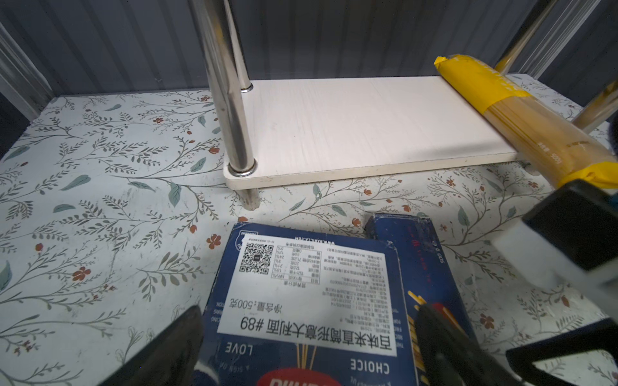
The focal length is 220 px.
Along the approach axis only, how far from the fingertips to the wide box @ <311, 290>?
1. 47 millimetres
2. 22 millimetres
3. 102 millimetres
1
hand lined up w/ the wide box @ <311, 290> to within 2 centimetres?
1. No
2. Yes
1
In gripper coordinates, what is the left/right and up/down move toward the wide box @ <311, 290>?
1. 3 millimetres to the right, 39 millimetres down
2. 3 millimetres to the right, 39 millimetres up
1
